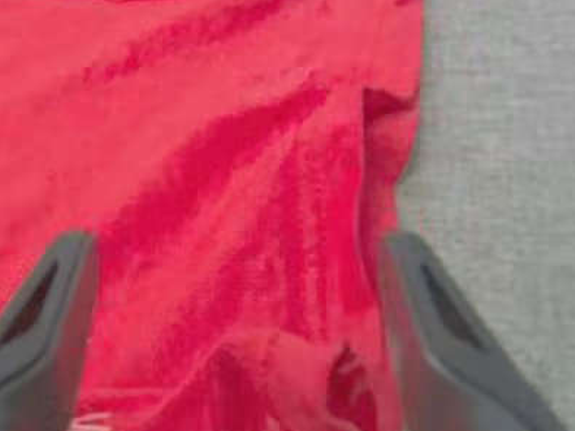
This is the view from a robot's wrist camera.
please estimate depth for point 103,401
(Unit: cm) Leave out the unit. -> 15.3
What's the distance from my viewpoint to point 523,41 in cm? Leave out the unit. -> 21.8
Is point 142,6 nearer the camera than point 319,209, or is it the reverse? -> point 319,209
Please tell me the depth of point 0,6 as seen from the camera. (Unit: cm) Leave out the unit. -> 25.2
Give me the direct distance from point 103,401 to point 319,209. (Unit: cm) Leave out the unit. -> 6.5
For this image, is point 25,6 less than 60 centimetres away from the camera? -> yes
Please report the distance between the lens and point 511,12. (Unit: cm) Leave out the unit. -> 22.8
